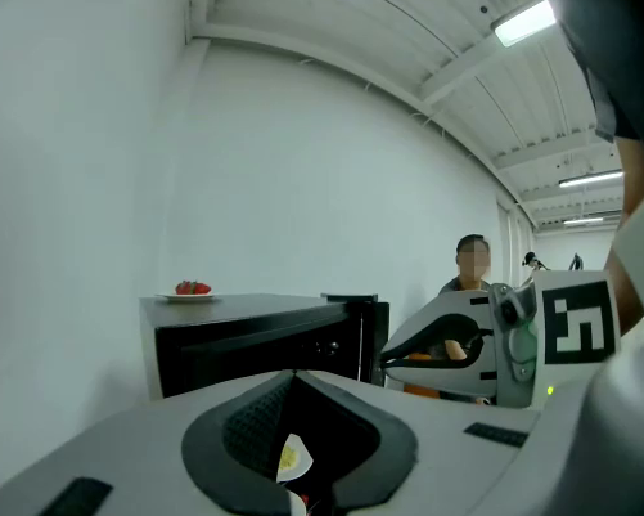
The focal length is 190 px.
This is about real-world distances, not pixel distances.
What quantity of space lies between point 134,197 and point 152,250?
26.3cm

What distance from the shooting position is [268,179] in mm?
962

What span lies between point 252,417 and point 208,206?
3.122 ft

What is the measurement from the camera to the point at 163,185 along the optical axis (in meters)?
0.695

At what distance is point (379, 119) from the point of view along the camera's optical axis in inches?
56.34

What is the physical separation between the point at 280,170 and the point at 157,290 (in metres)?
0.854

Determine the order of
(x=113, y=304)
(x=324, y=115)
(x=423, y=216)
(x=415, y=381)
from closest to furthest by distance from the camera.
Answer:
(x=415, y=381) → (x=113, y=304) → (x=324, y=115) → (x=423, y=216)

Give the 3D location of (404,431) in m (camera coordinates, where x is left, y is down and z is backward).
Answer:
(-0.029, 0.054, -0.047)

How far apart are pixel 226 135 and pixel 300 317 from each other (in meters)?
1.061

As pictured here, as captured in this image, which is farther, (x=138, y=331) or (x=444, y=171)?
(x=444, y=171)

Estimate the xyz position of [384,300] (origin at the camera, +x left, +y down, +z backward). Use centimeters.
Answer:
(-42.6, 27.8, -127.7)

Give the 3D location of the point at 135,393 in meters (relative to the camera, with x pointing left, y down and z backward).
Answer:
(0.789, 0.579, -0.487)

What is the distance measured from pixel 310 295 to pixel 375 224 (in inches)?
25.45

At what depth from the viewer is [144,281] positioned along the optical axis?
2.019 feet

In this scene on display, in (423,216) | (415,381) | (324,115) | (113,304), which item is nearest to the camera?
(415,381)

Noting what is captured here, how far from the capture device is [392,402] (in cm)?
6.6

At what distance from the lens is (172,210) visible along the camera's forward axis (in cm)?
72.2

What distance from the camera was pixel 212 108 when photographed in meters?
0.839

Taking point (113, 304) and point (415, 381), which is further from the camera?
point (113, 304)

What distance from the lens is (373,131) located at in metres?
1.371

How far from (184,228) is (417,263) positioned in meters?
1.538

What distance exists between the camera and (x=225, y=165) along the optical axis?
86.1 centimetres

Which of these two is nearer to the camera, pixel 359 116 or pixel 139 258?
pixel 139 258
